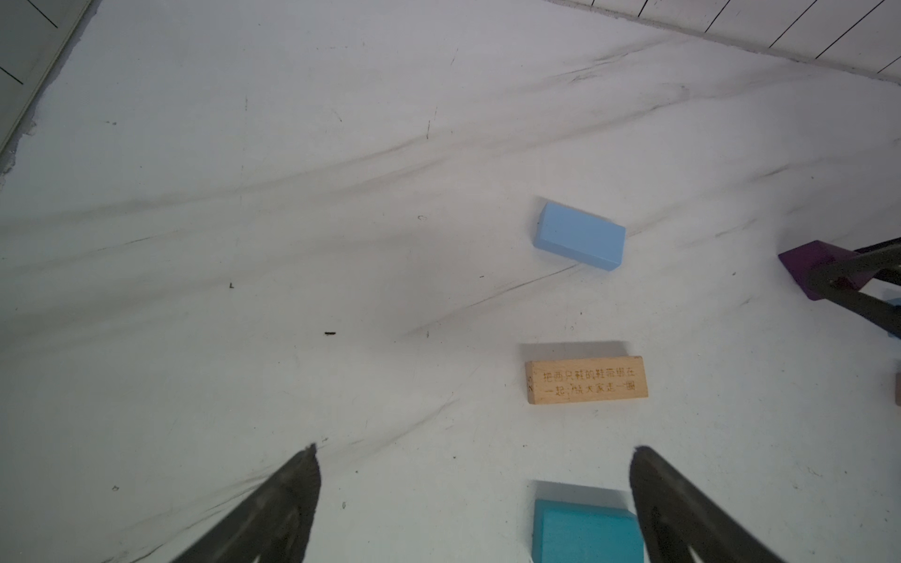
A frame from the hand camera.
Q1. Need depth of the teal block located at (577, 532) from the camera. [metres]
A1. It's 0.17 m away.

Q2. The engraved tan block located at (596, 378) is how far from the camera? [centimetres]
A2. The engraved tan block located at (596, 378) sits about 20 cm away.

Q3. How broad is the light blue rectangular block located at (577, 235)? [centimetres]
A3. 3 cm

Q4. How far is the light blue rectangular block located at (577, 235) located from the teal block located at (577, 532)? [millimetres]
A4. It comes to 167 mm.

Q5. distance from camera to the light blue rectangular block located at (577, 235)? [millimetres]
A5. Close to 220 mm.

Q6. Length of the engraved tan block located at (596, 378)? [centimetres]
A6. Around 8 cm long.

